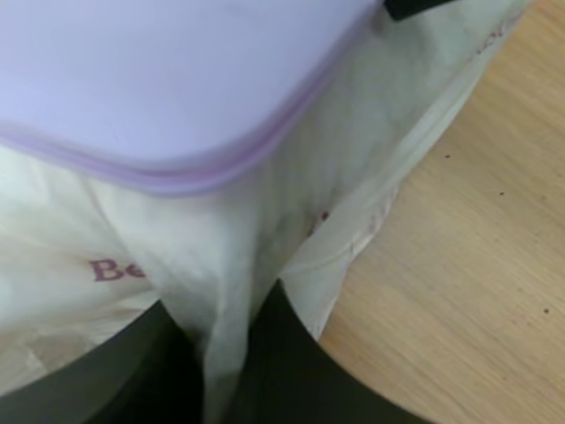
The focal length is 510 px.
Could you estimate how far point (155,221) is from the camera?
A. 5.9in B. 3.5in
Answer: B.
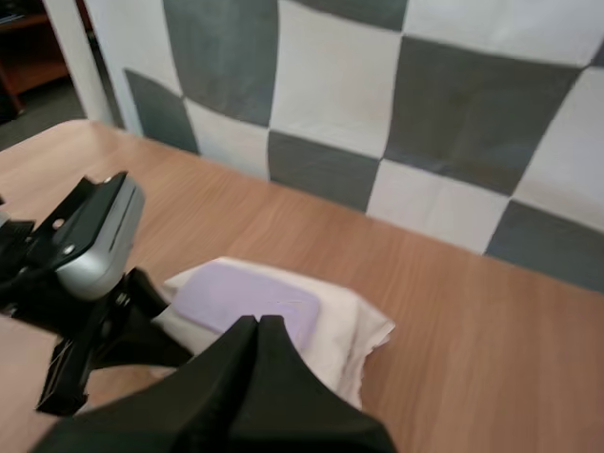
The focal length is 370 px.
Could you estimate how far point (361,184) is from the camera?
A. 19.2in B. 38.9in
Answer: A.
